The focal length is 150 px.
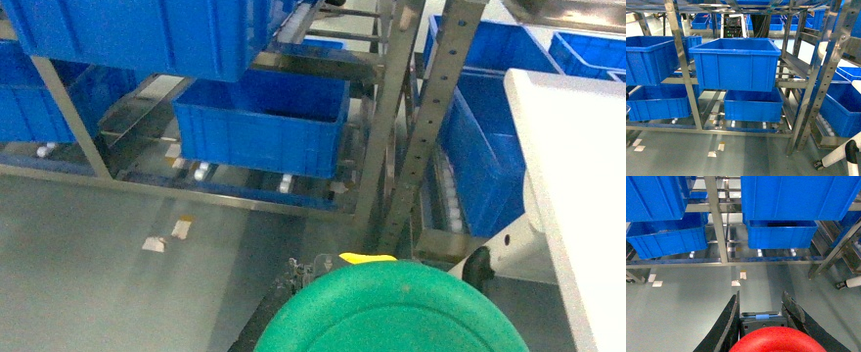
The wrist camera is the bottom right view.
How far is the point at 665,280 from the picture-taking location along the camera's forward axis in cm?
114.4

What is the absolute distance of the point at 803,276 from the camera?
1188 mm

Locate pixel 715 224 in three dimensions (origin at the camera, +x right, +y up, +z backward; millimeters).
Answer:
(-138, 191, -666)

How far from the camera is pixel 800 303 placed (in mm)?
1059

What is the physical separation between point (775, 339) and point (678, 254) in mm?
1312

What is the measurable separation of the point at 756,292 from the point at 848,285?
0.654 meters

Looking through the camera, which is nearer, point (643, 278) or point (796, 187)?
point (796, 187)

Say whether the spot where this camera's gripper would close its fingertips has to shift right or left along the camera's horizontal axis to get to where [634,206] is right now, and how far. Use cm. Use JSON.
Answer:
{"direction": "left", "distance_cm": 32.4}

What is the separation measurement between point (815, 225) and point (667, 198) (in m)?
0.820

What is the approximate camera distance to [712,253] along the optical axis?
1288 millimetres

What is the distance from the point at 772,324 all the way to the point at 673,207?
0.473 meters

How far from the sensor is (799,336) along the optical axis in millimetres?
71

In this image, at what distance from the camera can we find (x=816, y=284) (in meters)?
1.148

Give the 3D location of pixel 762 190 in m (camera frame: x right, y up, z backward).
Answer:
(0.043, 0.205, -0.395)

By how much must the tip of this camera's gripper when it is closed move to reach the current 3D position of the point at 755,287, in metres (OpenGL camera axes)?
(0.060, -0.131, -1.023)

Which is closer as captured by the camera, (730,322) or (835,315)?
(730,322)

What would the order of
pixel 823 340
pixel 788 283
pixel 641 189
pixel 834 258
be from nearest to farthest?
pixel 823 340
pixel 641 189
pixel 834 258
pixel 788 283

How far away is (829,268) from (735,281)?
79.2 cm

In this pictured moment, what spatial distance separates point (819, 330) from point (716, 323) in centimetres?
4.8

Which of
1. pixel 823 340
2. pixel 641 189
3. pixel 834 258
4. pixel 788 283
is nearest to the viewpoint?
pixel 823 340

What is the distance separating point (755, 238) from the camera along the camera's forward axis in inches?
36.85

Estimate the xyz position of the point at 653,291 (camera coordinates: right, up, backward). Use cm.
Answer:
(-68.5, -17.8, -109.3)

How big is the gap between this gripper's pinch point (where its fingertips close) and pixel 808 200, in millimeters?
418

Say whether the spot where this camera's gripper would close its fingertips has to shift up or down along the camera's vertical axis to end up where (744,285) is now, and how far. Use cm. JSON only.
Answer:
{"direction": "down", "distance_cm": 11.5}

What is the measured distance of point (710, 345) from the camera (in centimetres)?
6.1

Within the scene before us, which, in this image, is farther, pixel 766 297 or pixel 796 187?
pixel 766 297

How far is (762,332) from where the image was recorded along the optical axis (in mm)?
62
